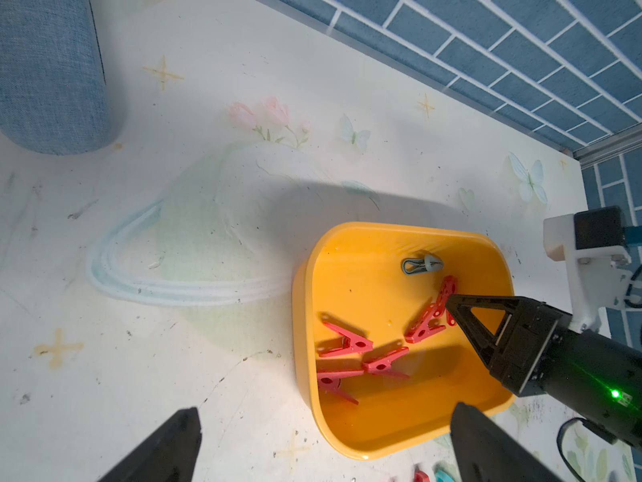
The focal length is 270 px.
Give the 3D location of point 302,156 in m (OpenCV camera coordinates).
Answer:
(-0.019, -0.081, 0.286)

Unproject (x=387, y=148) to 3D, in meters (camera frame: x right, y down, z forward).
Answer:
(0.084, -0.107, 0.342)

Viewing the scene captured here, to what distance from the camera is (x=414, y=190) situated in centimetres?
34.8

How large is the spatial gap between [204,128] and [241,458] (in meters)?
0.260

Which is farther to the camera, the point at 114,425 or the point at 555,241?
the point at 555,241

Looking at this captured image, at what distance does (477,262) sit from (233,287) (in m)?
0.265

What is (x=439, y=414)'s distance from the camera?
0.770ft

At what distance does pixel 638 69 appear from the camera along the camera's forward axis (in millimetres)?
424

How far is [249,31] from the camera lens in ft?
0.948

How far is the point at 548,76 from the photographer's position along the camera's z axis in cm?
43.4

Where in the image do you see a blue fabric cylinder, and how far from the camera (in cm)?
[40, 74], 17.6 cm

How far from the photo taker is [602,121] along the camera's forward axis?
53.3 cm

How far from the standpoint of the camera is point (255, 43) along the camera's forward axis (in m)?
0.289

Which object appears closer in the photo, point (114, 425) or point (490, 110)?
point (114, 425)

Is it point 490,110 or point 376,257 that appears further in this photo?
point 490,110

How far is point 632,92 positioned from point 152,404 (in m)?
0.790

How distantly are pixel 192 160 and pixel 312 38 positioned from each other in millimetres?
204

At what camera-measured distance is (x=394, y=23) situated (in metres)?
0.358
